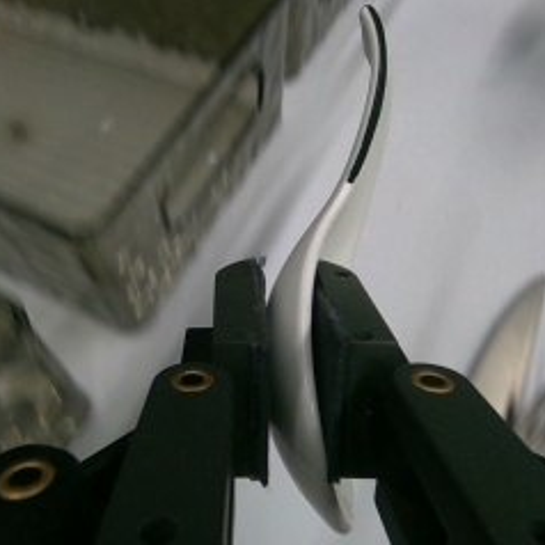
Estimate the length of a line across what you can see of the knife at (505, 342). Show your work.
Real size ~ 1.8 cm
Edges: (488, 338), (532, 349)
Size in the image = sqrt((532 - 488)**2 + (349 - 338)**2) = 45 px
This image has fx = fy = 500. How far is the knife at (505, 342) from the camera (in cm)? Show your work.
Distance from the camera = focal length * real size / size in the image = 500 * 1.8 / 45 = 20.0 cm
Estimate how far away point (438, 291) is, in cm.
21.8
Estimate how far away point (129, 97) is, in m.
0.288
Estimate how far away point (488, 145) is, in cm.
26.0
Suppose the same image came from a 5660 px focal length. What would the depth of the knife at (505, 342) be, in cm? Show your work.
Distance from the camera = focal length * real size / size in the image = 5660 * 1.8 / 45 = 226.4 cm
